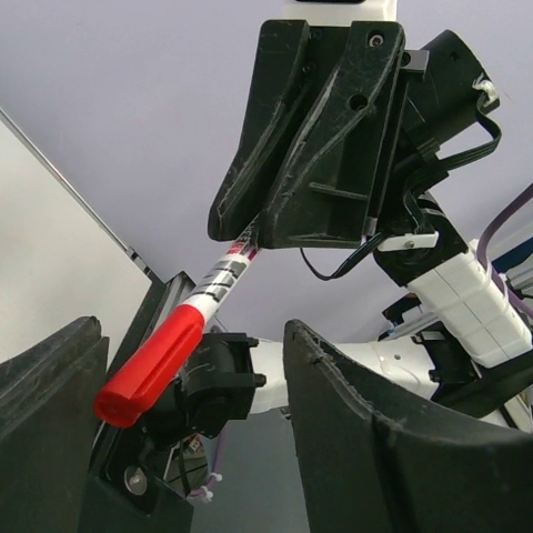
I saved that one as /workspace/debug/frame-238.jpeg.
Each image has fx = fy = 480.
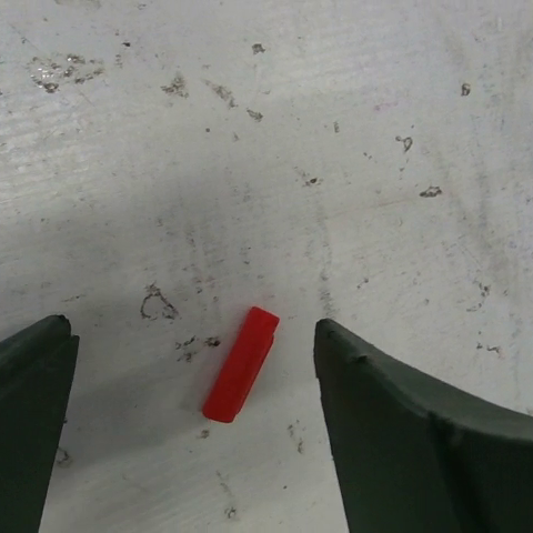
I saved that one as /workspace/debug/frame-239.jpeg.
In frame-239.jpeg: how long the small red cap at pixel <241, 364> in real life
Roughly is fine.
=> Best guess, 4 centimetres.
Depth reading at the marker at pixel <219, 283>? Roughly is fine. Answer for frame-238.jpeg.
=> About 16 centimetres.
